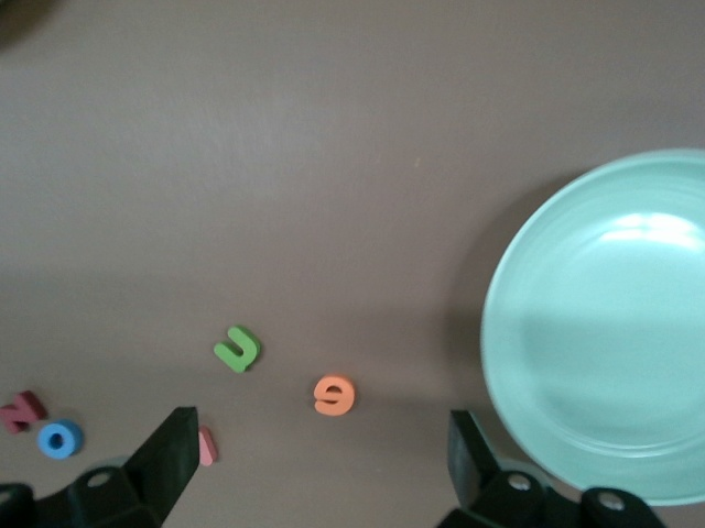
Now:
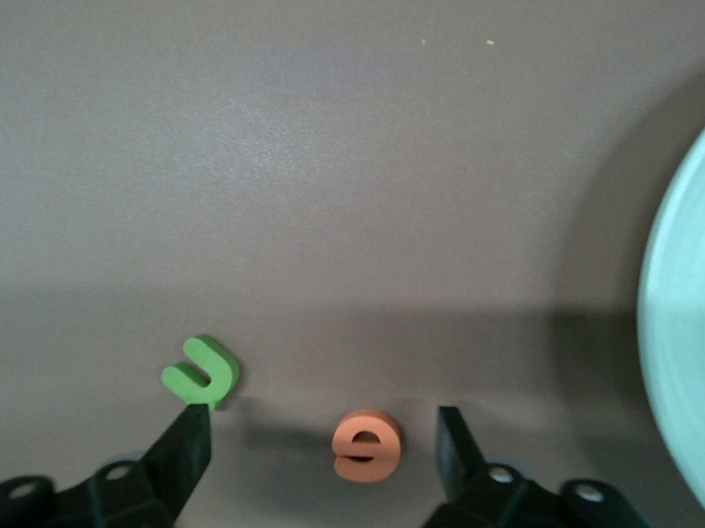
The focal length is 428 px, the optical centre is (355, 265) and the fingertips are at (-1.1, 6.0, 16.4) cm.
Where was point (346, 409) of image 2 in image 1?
[323, 372]
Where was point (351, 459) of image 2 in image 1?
[325, 401]
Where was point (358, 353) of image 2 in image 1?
[331, 339]
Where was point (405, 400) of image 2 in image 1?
[358, 369]
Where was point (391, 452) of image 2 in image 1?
[348, 398]
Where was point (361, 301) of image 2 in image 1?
[335, 307]
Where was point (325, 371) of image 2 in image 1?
[312, 349]
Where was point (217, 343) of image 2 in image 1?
[248, 331]
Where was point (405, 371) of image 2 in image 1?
[358, 351]
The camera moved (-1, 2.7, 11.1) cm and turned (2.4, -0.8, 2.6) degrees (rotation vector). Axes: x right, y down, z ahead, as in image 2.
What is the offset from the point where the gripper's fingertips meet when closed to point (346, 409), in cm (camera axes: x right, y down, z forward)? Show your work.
Same point in image 1: (323, 372)
Lens distortion: small, but the shift is too small to rely on once the turn is undone
Estimated depth ≈ 16.4 cm
Right of the camera = (x − centre x) × depth / focal length = (346 − 355) × 16.4 / 428 = -0.3 cm
Down from the camera = (y − centre y) × depth / focal length = (409 − 265) × 16.4 / 428 = 5.5 cm
From the fingertips = (right, down, depth) − fingertips = (-0.3, 5.5, 16.4) − (-1.1, 6.0, 16.4) = (0.8, -0.5, 0.0) cm
Between the fingers? yes
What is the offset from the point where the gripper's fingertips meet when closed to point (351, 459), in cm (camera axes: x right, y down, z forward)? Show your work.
Same point in image 1: (325, 401)
Lens distortion: small
With the camera's turn undone = (325, 401) rotated by (-2.4, 0.8, -2.6) degrees = (337, 422)
Disparity in y = 422 − 459 = -37 px
Pixels from centre = 422 − 265 = 157 px
Depth = (focal length × move down − pixels from centre × move ahead) / disparity = (428 × 2.7 − 157 × 11.1) / (-37) = (1155.6 − 1742.7) / (-37) = -587.1 / (-37) = 15.9 cm
Right of the camera = (x − centre x) × depth / focal length = (351 − 355) × 15.9 / 428 = -0.1 cm
Down from the camera = (y − centre y) × depth / focal length = (459 − 265) × 15.9 / 428 = 7.2 cm
From the fingertips = (right, down, depth) − fingertips = (-0.1, 7.2, 15.9) − (-1.1, 6.0, 16.4) = (1.0, 1.2, -0.5) cm
Between the fingers? maybe
